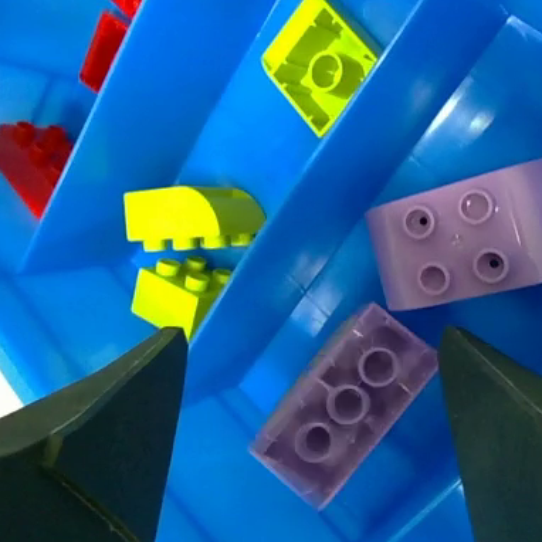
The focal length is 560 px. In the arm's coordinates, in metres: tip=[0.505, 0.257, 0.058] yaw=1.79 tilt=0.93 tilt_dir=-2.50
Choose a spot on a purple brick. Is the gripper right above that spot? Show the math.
Purple brick: at (373, 366)
Spot straight below the gripper: (354, 326)
Offset right in the image: about 0.005 m
Offset up in the image: about -0.012 m
Image right, in the arm's axes = (cos(yaw), sin(yaw)) = (cos(1.79), sin(1.79)) = (-0.217, 0.976)
Image up, in the arm's axes = (-sin(yaw), cos(yaw)) = (-0.976, -0.217)
Move = offset right * image right + offset up * image up = 0.005 * (-0.217, 0.976) + (-0.012) * (-0.976, -0.217) = (0.011, 0.007) m
New position = tip + move = (0.505, 0.257) + (0.011, 0.007) = (0.516, 0.264) m
Length of the move = sqrt(0.011^2 + 0.007^2) = 0.013 m
Lined up (within 0.02 m)? 0.013 < 0.02, so yes
